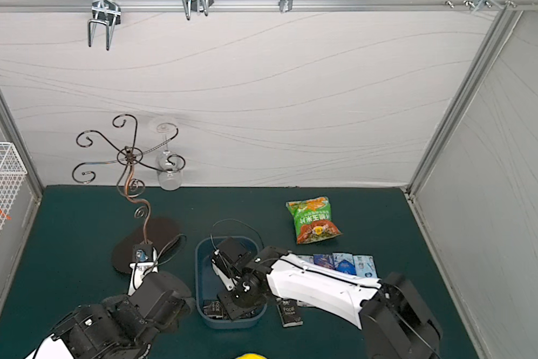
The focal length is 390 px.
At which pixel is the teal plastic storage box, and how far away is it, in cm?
(208, 284), 101.2 cm
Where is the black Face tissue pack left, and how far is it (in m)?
(290, 316), 0.944 m
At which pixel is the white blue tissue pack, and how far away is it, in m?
(365, 265), 1.026 m
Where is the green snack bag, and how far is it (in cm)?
(313, 220), 109.7 cm
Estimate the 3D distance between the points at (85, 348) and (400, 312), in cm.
43.1
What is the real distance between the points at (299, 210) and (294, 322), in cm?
33.8
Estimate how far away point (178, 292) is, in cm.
52.9
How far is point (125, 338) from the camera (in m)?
0.488
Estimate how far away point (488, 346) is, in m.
0.966
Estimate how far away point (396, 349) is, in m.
0.504
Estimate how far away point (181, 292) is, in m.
0.543
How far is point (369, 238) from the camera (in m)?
1.120
